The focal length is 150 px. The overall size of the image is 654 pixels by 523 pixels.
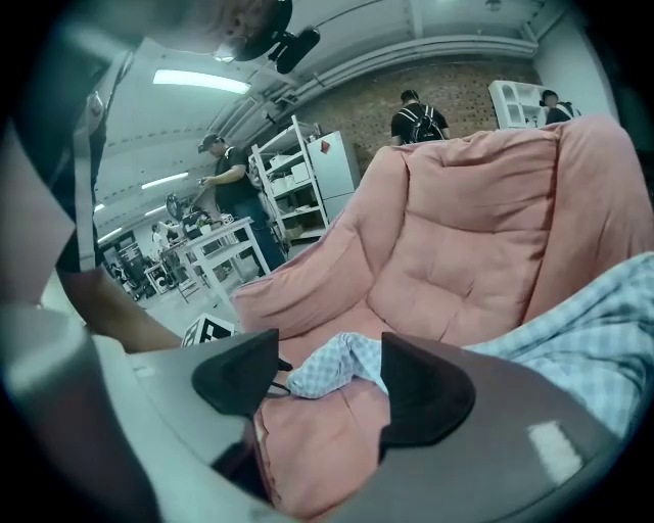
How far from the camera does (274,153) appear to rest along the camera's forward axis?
100.77 inches

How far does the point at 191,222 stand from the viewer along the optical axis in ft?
3.42

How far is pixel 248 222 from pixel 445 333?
1566mm

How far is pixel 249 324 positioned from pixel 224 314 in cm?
148.0

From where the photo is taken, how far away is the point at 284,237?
2.81 metres

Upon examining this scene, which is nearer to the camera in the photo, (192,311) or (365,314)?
(365,314)

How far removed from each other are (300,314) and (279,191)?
2.60 meters

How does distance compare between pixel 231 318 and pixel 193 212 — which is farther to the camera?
pixel 231 318

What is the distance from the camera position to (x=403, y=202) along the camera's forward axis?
0.43m

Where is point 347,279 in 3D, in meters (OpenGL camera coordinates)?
(0.049, -0.067, -0.441)

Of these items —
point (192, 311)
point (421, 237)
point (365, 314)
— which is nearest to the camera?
point (421, 237)

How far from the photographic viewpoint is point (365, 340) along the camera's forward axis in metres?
0.33

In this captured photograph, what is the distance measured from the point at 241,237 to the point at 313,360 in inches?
60.10

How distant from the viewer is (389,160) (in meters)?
0.44

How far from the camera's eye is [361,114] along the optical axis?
185.9cm

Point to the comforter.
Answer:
(480, 236)

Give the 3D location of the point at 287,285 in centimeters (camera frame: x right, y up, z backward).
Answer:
(-11.1, -7.5, -37.8)

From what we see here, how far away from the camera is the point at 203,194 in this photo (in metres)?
4.91
